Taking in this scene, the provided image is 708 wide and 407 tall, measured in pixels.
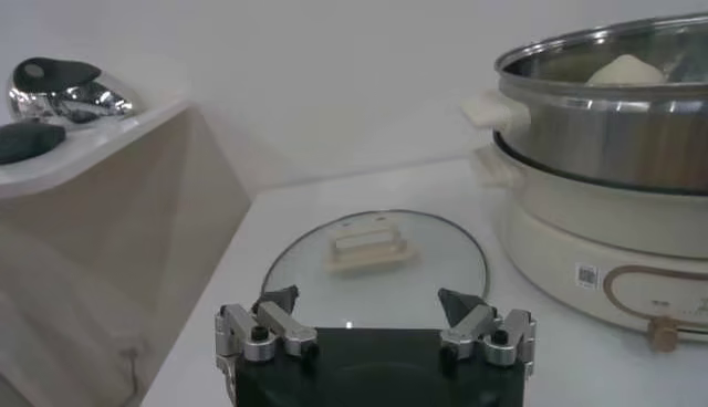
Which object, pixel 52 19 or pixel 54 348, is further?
pixel 54 348

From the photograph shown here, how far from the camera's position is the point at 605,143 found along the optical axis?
0.26 m

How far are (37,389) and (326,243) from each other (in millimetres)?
949

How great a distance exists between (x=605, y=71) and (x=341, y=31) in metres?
0.39

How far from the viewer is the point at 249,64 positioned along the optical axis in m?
0.64

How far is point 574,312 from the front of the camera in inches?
13.80

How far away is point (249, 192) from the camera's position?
76.1 cm

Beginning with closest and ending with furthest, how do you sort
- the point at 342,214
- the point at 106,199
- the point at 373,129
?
1. the point at 342,214
2. the point at 373,129
3. the point at 106,199

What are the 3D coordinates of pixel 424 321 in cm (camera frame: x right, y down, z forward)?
(7.1, 12.1, 37.8)

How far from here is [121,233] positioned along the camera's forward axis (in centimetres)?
82.2

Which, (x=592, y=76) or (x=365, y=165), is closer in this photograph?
(x=592, y=76)

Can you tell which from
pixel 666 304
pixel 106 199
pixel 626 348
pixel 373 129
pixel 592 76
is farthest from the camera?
pixel 106 199

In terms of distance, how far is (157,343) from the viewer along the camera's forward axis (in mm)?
1002

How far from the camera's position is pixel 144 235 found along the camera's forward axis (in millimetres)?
822

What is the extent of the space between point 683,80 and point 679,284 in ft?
0.89

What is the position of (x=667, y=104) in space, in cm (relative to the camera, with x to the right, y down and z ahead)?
(19.2, -6.2, 22.2)

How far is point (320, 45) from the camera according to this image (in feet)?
2.02

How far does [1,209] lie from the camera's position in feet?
2.62

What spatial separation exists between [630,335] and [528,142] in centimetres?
19.4

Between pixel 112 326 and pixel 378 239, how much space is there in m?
0.91

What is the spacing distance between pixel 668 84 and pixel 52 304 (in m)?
1.26

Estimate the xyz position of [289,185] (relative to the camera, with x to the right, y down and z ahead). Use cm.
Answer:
(-13.6, -4.0, 74.5)

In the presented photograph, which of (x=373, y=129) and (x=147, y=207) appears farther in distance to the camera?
(x=147, y=207)
